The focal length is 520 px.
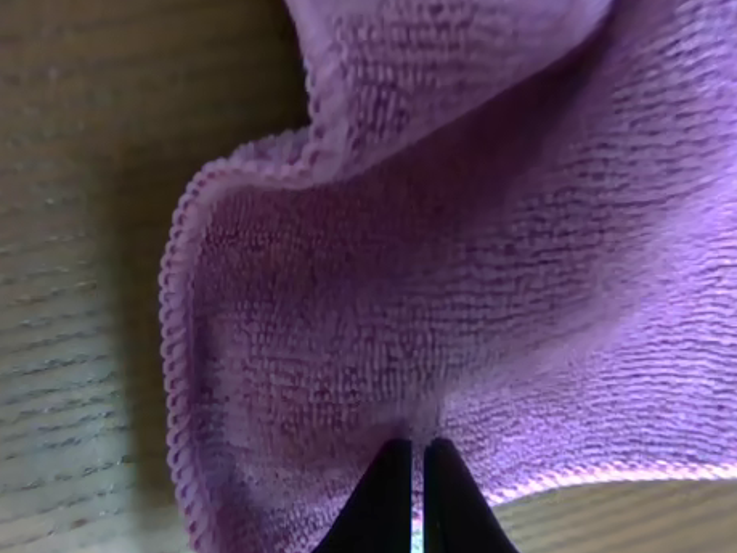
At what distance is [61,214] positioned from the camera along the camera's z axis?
8.5cm

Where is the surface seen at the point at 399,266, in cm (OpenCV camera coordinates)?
(0.5, -0.2, 8.3)

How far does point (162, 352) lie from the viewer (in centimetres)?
8.3

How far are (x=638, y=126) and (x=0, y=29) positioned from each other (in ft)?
0.314

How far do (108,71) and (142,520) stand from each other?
0.075m

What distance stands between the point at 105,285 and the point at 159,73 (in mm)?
35

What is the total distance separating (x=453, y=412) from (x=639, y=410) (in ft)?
0.127

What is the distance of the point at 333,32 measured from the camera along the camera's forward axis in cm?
6.9

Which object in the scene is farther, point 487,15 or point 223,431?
point 223,431

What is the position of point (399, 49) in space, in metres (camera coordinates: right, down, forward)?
(0.004, -0.030, 0.069)

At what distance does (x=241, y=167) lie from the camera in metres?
0.075

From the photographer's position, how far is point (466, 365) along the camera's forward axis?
3.43 inches

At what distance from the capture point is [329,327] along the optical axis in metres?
0.084

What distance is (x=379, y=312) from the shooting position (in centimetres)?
8.4

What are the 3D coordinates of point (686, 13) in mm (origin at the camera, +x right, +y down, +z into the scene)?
(46, -38, 72)

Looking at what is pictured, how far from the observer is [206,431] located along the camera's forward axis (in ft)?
0.284

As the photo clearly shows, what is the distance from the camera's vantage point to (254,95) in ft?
0.282

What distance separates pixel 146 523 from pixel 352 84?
8.2 cm

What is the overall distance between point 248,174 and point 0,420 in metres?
0.058

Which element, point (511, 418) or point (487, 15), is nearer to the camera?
point (487, 15)
